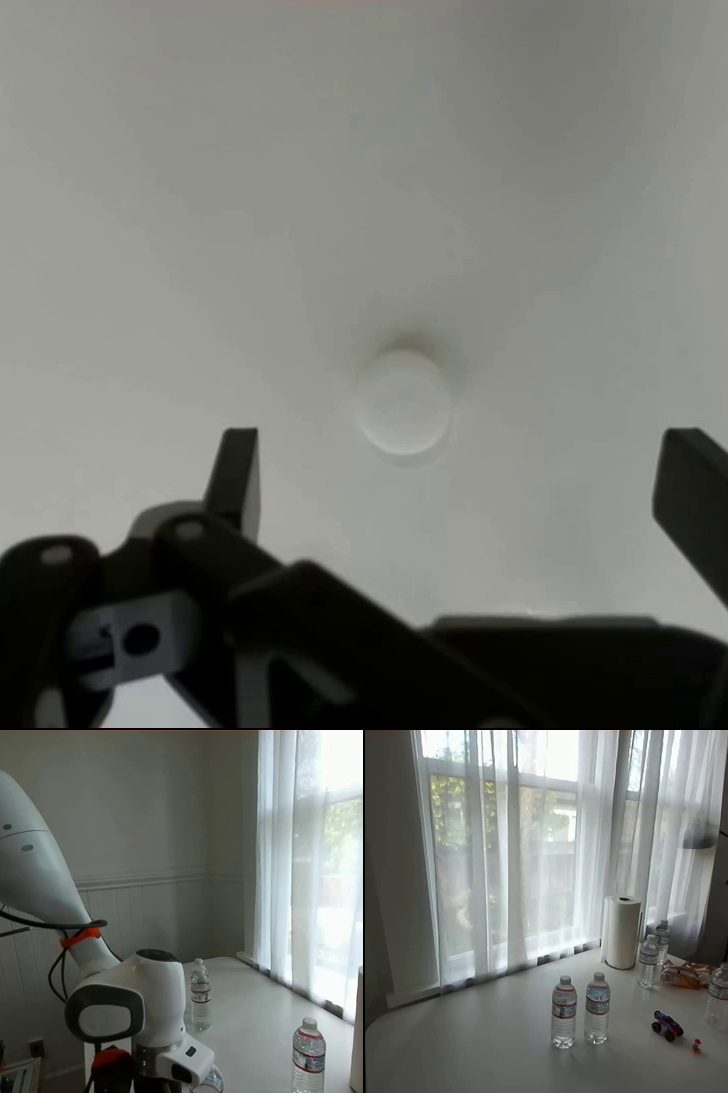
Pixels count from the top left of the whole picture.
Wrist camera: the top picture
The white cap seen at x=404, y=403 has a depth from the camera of 21.3 centimeters.
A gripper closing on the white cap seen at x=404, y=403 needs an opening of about 2.8 centimeters.
